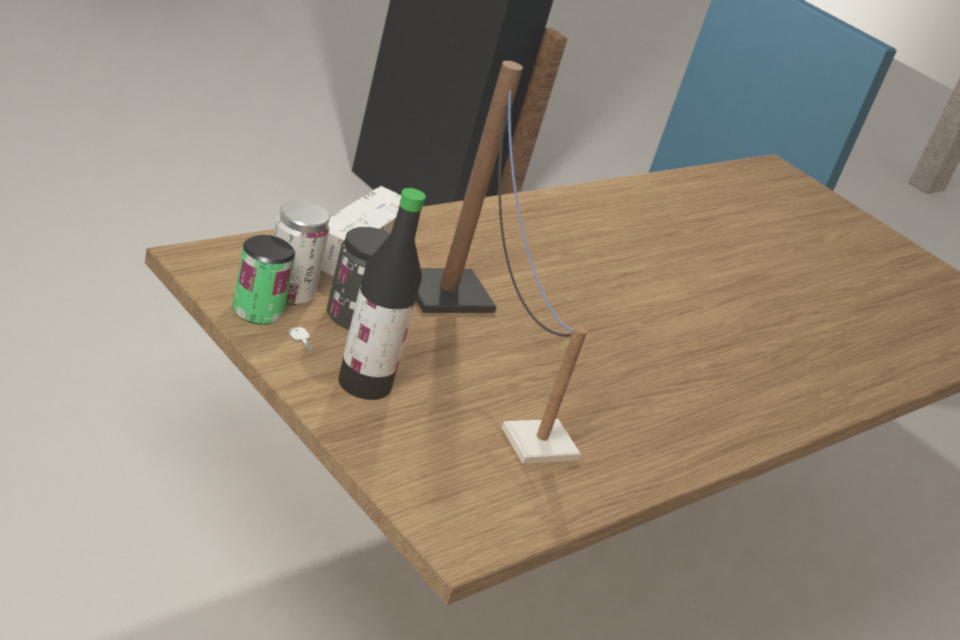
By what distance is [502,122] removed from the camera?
182.2 cm

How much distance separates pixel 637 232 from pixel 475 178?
22.61 inches

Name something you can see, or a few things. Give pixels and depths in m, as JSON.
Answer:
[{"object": "jar", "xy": [306, 244], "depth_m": 1.802}, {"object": "can", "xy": [263, 279], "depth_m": 1.753}]

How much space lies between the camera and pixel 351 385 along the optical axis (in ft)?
5.604

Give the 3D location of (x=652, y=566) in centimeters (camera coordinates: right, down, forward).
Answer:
(34.4, 49.2, 251.5)

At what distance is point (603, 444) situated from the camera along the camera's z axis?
1769mm

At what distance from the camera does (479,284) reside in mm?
2022

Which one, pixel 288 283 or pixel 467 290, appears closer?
pixel 288 283

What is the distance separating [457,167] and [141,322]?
939mm

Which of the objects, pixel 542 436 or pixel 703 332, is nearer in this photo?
pixel 542 436

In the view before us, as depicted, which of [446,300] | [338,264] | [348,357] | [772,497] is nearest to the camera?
[348,357]

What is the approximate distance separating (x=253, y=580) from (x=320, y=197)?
57.78 inches

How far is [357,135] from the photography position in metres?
3.835

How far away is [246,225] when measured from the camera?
3219 mm

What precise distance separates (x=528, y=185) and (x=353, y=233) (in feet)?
6.843

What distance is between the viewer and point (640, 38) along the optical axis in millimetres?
5350

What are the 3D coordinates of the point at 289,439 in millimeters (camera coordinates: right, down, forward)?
(-386, 242, 2555)

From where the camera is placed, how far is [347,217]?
6.504 ft
